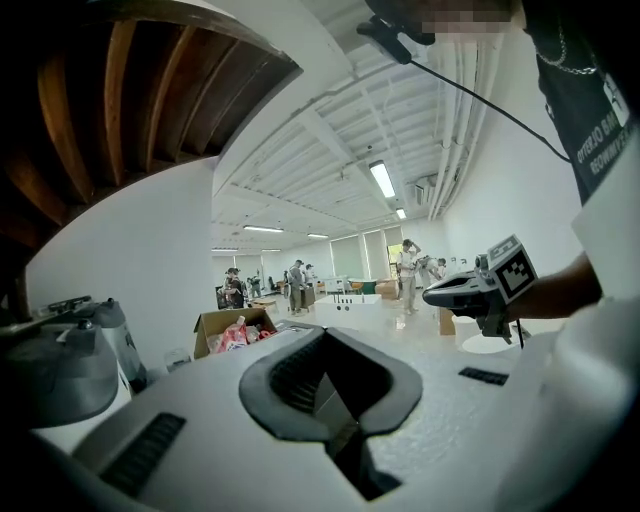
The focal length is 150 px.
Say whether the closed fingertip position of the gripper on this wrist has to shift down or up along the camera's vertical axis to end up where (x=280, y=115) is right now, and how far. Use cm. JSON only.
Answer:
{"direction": "up", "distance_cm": 117.1}

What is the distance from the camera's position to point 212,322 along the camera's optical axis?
84.6cm

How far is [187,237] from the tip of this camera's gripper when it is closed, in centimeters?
164.1

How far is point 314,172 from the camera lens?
2.252 metres

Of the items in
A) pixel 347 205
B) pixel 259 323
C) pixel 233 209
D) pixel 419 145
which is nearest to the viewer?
pixel 259 323

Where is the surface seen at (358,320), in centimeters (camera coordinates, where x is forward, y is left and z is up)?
(299.0, -77.3, -141.9)

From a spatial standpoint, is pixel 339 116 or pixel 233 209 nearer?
pixel 339 116

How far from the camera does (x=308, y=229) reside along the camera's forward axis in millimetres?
4977

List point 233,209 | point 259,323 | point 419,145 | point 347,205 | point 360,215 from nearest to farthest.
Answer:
point 259,323 → point 419,145 → point 233,209 → point 347,205 → point 360,215

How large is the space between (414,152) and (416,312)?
340.1 cm

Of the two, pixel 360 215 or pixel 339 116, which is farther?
pixel 360 215

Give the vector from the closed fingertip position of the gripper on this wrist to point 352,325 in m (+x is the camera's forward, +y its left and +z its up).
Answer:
(2.956, -0.657, -1.516)

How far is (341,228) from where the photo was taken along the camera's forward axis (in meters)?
5.016

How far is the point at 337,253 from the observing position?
5.167m

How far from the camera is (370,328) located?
2.855 m

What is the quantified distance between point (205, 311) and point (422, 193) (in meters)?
4.051

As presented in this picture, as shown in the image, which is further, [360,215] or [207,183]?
[360,215]

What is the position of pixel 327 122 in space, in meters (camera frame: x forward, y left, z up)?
(1.308, -0.059, 1.402)

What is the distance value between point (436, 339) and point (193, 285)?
11.461 ft

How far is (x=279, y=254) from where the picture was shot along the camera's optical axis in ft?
18.668

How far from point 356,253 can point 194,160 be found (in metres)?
4.613

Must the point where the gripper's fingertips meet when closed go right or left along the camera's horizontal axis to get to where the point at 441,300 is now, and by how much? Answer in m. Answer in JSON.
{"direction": "right", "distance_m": 0.192}

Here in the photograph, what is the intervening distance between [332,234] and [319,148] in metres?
3.436

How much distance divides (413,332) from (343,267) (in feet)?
10.014

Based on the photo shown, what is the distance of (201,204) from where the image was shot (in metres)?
1.265

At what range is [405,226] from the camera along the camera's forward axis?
445.5 cm

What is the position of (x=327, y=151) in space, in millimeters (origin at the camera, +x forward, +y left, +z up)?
(1787, -74, 1366)
